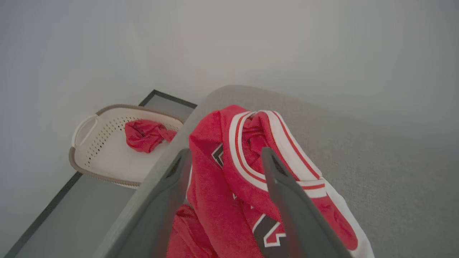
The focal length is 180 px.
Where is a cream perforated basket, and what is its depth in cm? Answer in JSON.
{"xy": [83, 168], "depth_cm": 47.5}
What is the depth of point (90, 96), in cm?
53.0
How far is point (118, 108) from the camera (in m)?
0.612
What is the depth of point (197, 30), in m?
0.484
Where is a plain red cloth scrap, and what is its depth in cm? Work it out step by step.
Location: (145, 134)
Edge pixels: (147, 153), (151, 120)
Span in pixels = √((151 - 147)² + (153 - 120)²) = 33 px
True span ≈ 11.4 cm
Depth = focal length × true span / span in pixels = 180 × 11.4 / 33 = 62.2 cm
